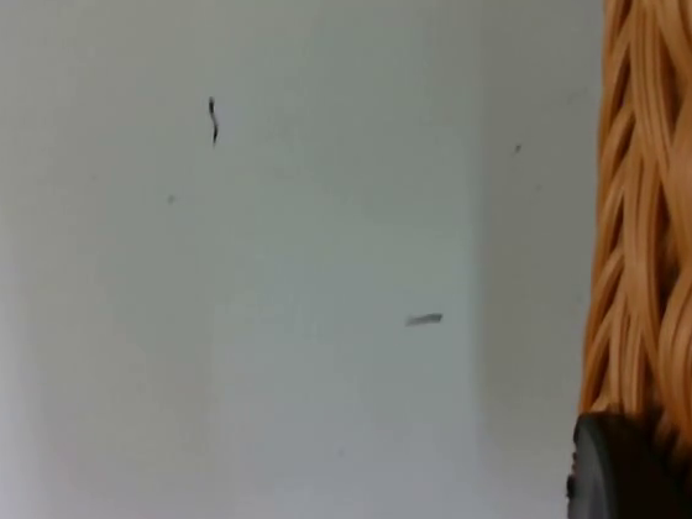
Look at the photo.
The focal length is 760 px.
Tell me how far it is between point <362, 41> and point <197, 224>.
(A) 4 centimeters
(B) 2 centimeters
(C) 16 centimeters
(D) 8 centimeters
D
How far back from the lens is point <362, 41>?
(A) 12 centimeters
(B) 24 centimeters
B
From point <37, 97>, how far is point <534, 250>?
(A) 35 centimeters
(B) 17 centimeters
B
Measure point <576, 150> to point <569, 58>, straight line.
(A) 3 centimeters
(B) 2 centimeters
A
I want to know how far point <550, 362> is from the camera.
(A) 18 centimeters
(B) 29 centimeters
B
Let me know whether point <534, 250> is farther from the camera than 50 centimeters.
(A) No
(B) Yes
A
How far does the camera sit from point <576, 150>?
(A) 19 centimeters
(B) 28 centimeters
B
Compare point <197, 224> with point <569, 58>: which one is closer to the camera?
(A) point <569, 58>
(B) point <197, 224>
B
